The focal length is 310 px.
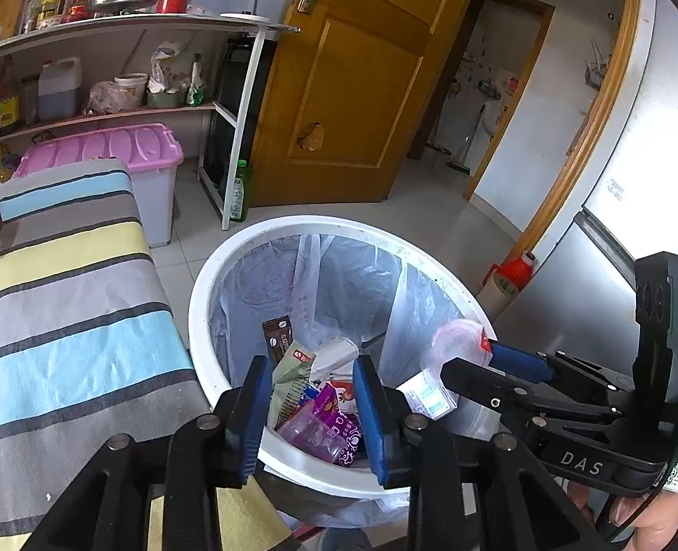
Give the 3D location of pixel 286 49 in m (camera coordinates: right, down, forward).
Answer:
(-0.156, -0.747, 0.790)

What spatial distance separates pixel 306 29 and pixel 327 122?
0.40 metres

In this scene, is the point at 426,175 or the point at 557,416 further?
the point at 426,175

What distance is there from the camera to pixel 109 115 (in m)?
0.68

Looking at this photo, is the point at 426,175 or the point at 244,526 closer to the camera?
the point at 244,526

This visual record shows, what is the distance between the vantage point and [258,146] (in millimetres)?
1011

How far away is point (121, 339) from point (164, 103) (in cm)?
101.8

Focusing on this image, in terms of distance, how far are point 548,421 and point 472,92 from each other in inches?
139.44

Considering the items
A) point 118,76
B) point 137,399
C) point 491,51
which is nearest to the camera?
point 137,399

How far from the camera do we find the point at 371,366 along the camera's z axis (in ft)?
0.36

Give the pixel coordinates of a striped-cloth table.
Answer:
(51,314)

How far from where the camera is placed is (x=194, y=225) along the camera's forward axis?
1.00 metres

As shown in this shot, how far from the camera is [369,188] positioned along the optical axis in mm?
1487

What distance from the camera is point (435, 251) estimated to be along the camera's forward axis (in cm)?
146.2

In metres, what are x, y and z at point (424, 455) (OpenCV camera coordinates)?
(0.022, 0.044, 0.063)

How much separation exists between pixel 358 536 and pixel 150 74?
1488 millimetres

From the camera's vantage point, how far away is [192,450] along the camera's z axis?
2.37 inches

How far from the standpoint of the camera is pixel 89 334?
12.9cm
